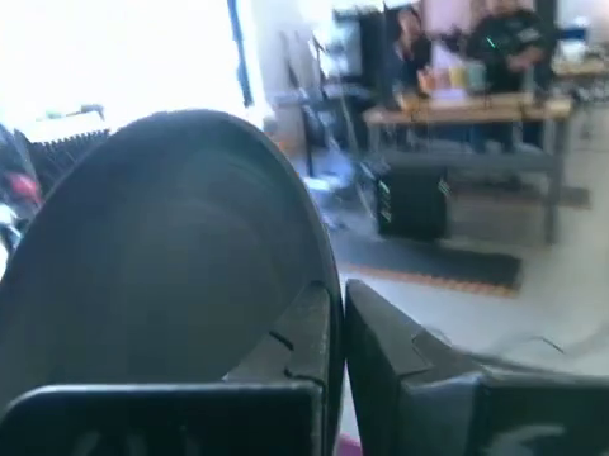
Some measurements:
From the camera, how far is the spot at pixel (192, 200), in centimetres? 16.3
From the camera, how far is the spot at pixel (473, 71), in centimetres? 255.8
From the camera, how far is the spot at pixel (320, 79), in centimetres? 344.5
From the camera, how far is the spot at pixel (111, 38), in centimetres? 334.5
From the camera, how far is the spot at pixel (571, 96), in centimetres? 256.5
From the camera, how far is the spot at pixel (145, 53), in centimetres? 361.1
